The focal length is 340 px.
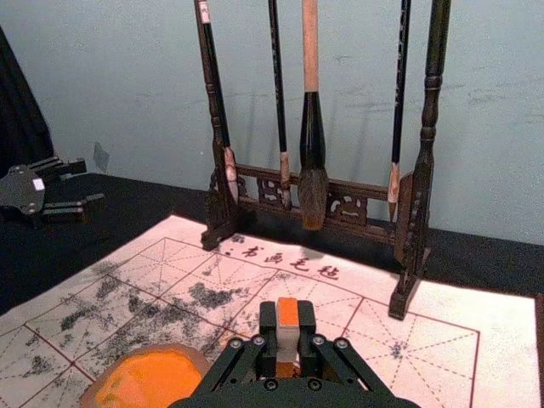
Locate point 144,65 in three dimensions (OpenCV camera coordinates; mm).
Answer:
(-228, -250, 602)

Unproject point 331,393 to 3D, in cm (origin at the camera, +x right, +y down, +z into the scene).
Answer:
(1.8, 5.4, 9.5)

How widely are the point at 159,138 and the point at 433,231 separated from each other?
0.51 metres

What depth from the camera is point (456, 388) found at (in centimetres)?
24.1

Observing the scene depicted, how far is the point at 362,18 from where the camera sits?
0.39 meters

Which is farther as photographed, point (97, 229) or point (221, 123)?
point (97, 229)

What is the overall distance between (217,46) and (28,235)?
1.422 feet

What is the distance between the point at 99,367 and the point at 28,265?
10.06 inches

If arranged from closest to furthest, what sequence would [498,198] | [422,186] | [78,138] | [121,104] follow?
[422,186], [498,198], [121,104], [78,138]

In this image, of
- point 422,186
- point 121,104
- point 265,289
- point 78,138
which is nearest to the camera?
point 422,186

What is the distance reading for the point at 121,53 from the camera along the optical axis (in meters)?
0.62

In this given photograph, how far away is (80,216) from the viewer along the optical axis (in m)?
0.35

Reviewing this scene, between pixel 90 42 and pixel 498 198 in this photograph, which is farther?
pixel 90 42

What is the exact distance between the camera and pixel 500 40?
33.4cm

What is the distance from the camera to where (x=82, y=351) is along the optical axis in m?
0.31

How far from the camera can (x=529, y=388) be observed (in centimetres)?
23.6

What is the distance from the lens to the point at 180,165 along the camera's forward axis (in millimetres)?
655

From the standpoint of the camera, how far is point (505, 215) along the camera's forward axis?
391 millimetres

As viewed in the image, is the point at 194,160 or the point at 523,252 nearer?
the point at 523,252

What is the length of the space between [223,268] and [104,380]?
0.18 m

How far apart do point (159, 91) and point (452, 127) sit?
1.585 feet

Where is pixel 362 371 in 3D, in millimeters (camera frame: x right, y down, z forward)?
(33, 59, 117)

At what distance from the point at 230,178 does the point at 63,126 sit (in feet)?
2.04
